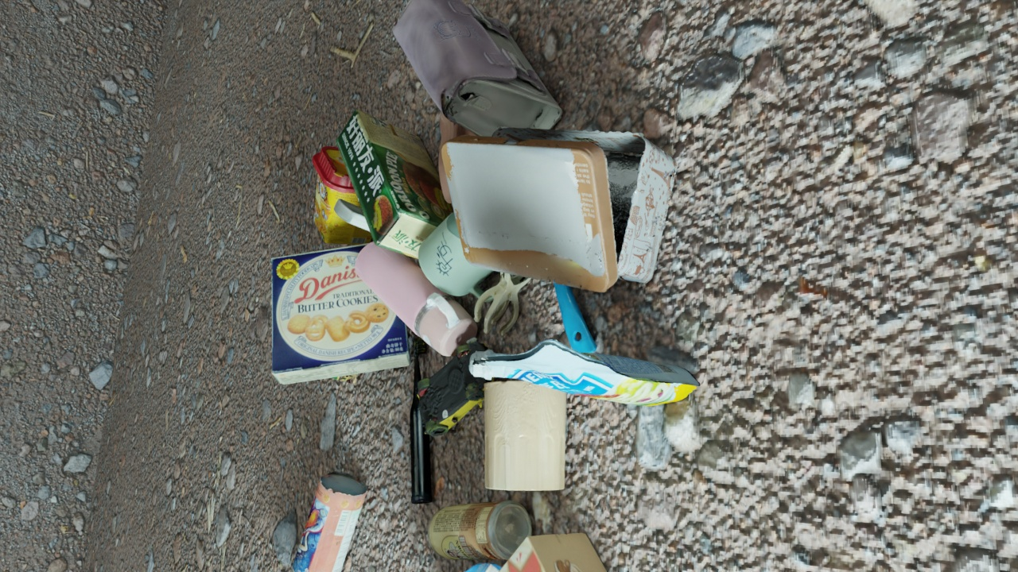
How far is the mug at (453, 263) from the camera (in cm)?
85.9
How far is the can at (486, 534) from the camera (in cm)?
77.8
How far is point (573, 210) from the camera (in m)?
0.604
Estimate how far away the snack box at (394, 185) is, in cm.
98.5
